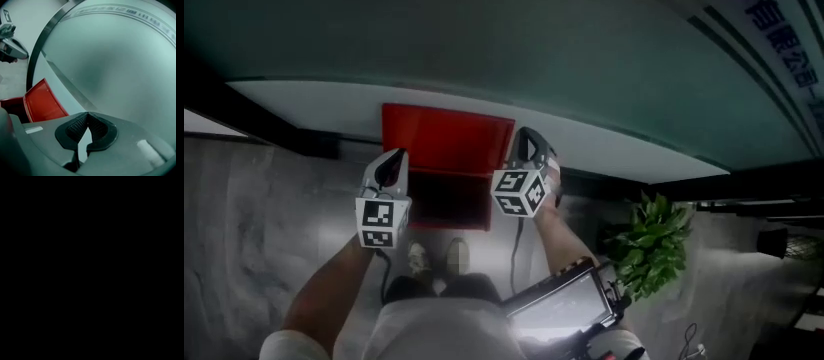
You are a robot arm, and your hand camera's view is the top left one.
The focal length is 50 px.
est. distance the point at (91, 107) to the lid at (41, 101)	29.9 cm.
the point at (91, 107) camera depth	18.0 cm.
depth of the lid at (41, 101)	24.4 cm.
camera-nearest of the point at (115, 75) and the point at (77, 40)	The point at (115, 75).
the point at (77, 40) → the point at (104, 40) length	13.4 cm.
